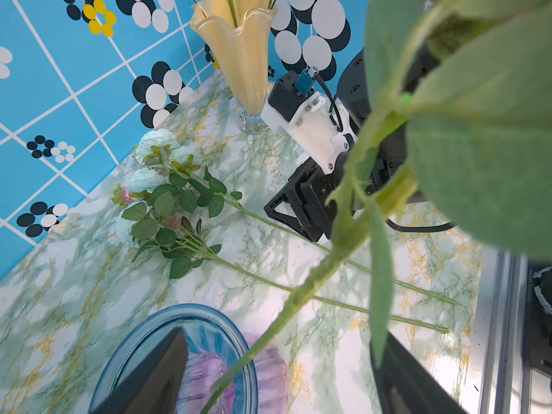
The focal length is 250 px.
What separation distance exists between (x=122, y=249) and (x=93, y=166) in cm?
20.6

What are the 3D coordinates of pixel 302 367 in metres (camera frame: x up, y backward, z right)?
(-0.196, -0.336, 0.035)

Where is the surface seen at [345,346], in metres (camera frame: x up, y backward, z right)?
(-0.175, -0.343, 0.093)

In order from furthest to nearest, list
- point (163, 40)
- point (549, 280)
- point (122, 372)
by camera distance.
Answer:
point (163, 40) → point (549, 280) → point (122, 372)

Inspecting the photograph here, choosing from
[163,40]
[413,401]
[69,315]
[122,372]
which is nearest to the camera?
[413,401]

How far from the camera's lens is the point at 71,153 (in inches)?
19.00

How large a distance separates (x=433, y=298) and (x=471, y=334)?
55mm

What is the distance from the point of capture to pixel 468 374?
31.7cm

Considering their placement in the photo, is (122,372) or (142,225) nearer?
(122,372)

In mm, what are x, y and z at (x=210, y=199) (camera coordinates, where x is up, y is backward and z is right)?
(14, -449, -118)

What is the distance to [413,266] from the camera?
1.261 ft

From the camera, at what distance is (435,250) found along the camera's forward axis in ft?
1.29

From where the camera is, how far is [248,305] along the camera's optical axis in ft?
1.25

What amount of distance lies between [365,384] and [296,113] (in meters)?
0.32

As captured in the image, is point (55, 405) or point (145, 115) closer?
point (55, 405)

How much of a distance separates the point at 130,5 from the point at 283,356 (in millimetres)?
645

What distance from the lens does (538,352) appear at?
31.6cm

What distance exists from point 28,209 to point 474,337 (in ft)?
2.42

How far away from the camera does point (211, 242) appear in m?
0.44

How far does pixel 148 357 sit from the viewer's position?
82 millimetres

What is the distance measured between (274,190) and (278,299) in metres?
0.19

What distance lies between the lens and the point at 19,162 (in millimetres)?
419

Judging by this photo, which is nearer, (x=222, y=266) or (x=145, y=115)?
(x=222, y=266)
